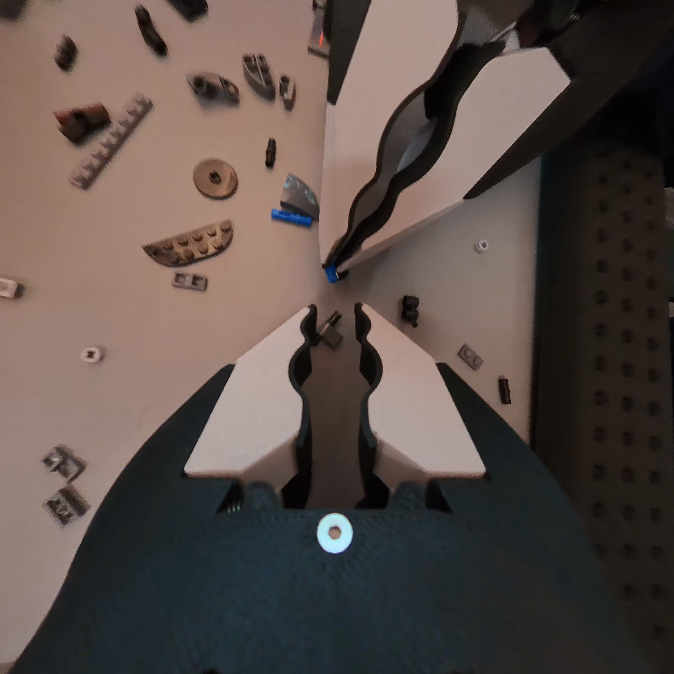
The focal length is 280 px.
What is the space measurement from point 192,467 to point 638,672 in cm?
7.9

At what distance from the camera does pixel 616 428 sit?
0.576ft

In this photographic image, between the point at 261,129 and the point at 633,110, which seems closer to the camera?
the point at 261,129

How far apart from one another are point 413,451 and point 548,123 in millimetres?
112

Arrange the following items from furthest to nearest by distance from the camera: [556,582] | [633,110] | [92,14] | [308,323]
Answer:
[633,110] > [92,14] > [308,323] > [556,582]

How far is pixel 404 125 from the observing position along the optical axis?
200 millimetres

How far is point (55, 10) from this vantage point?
0.16 meters

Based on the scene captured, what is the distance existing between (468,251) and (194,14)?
0.23 m

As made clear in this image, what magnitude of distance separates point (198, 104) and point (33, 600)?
266 millimetres

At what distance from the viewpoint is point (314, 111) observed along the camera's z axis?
18.4 centimetres

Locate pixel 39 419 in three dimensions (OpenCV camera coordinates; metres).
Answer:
(-0.142, 0.039, 0.135)

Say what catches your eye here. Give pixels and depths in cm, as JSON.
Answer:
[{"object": "black pin", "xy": [331, 336], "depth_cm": 16.5}, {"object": "dark half-round plate", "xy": [189, 242], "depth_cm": 15.6}, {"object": "grey disc", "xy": [215, 178], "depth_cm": 16.5}, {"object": "dark pegboard strip", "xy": [620, 364], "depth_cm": 18.3}, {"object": "blue pin", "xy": [331, 274], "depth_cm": 14.3}, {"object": "long grey plate", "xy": [109, 140], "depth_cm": 15.3}]

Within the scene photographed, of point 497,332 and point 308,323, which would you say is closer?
point 308,323

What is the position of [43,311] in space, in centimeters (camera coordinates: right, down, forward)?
(-14.6, -1.3, 14.1)

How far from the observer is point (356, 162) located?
0.10m

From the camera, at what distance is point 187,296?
155mm

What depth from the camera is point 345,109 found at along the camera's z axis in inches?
3.66

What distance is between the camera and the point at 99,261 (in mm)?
148
